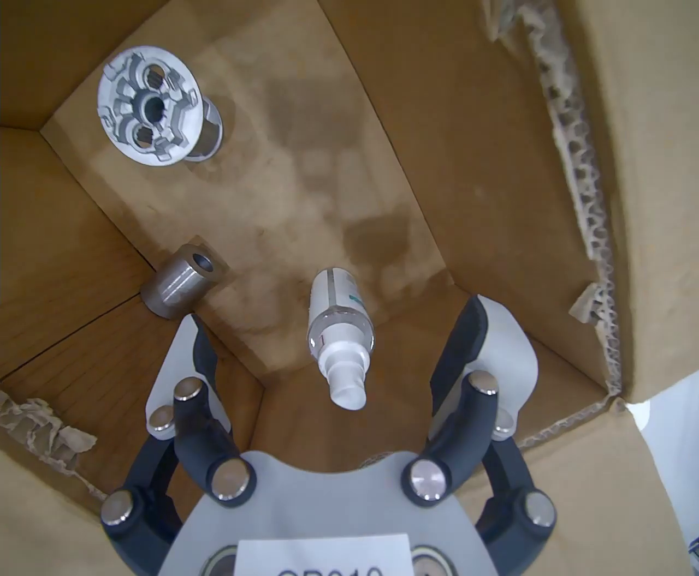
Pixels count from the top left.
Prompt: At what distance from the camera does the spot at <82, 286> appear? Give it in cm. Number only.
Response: 16.0

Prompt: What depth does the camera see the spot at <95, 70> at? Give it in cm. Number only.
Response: 16.4

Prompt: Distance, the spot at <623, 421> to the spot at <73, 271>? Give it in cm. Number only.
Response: 30.3

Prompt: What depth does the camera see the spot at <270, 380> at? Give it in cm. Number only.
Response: 27.0

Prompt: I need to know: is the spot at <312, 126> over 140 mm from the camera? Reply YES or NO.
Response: YES

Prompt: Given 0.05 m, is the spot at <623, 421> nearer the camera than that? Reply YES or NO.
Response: NO

